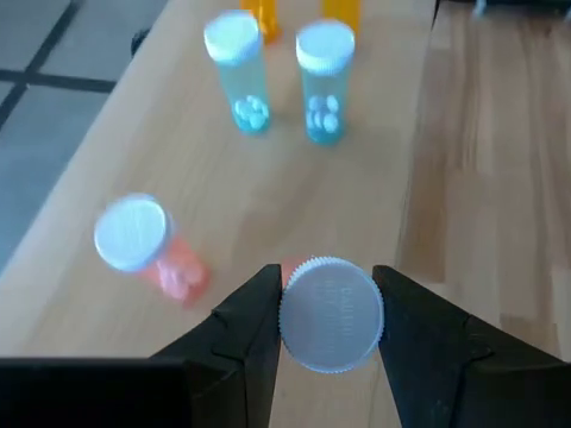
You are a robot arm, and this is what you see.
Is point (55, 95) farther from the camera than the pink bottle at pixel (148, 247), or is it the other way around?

point (55, 95)

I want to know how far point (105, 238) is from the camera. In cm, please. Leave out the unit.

13.9

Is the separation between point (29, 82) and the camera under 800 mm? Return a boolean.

false

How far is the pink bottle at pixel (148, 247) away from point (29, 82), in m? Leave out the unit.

2.071

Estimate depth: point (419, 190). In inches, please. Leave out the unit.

14.6

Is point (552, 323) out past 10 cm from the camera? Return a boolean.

true

